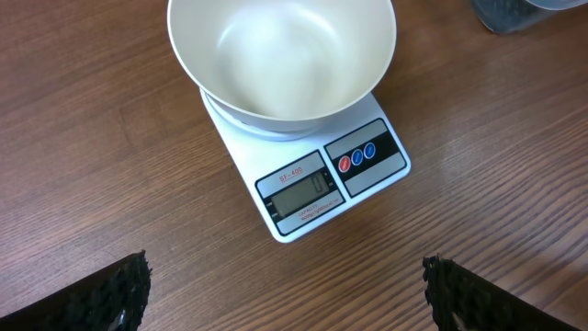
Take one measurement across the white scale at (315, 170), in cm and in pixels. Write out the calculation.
Actual span ≈ 14.9 cm
Edges: (239, 170), (374, 98)
Apparent span = √((374 − 239)² + (170 − 98)²) = 153 px
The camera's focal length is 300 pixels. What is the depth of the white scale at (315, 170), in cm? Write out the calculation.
Depth = focal length × actual span / apparent span = 300 × 14.9 / 153 = 29.2 cm
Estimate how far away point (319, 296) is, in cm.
26.9
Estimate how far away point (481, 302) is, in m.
0.07
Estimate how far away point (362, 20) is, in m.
0.25
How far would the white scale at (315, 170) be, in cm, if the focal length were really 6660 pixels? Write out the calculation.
Depth = focal length × actual span / apparent span = 6660 × 14.9 / 153 = 648.6 cm
